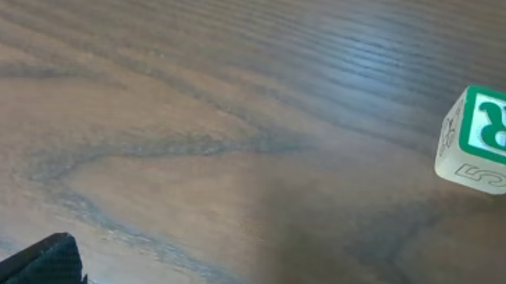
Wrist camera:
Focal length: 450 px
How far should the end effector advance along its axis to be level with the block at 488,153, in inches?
2.7 inches
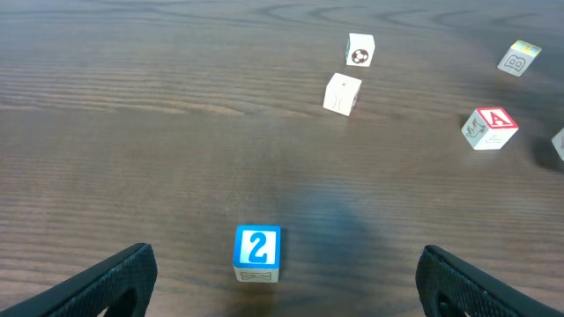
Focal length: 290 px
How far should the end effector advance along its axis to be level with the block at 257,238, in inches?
3.0 inches
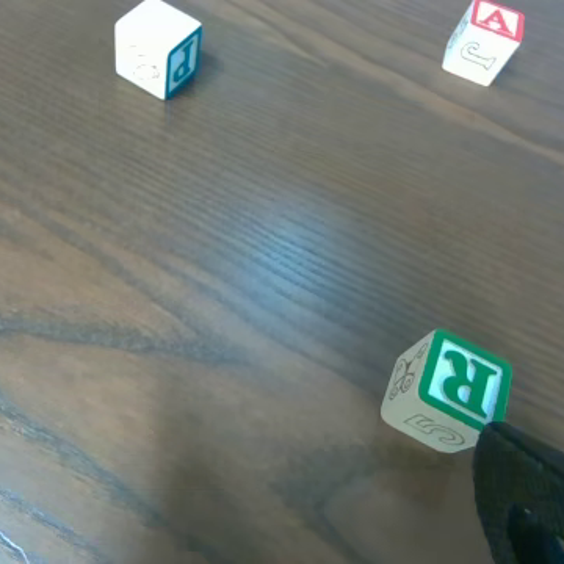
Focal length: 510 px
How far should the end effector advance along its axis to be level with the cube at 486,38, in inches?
9.1 inches
